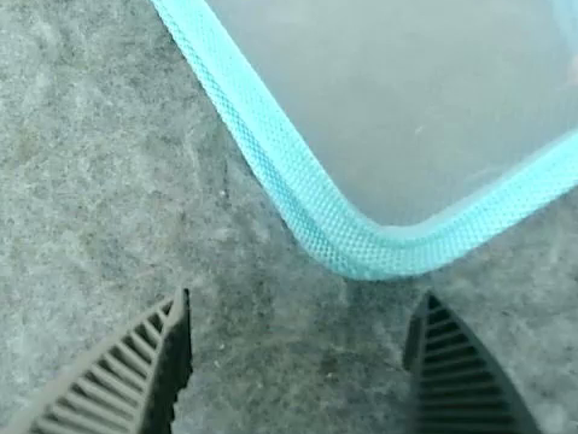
What's the spatial distance between the surface at (x=500, y=250) and the surface at (x=101, y=323)? No need to be exact. Tell me briefly. -> My estimate is 0.10 meters.
At what distance from the camera does the surface at (x=268, y=44) appear? No need to be exact. Tell me briefly. -> 0.13 meters.
Where along the depth axis is the surface at (x=254, y=188), counting from the camera? No need to be exact. Tell me briefly. -> 0.13 meters.
does the camera sit more than 0.3 meters from the surface at (x=500, y=250) -> nope
Does the surface at (x=101, y=323) fall at a range of less than 0.28 meters from the camera? -> yep
what is distance between the surface at (x=345, y=93) and the surface at (x=407, y=267)
No need to be exact. Tell me briefly. -> About 0.04 meters apart.
Measure the straight-line distance from the surface at (x=268, y=44) to the surface at (x=447, y=104). No need to be exact. Tell me briefly. -> About 0.05 meters apart.
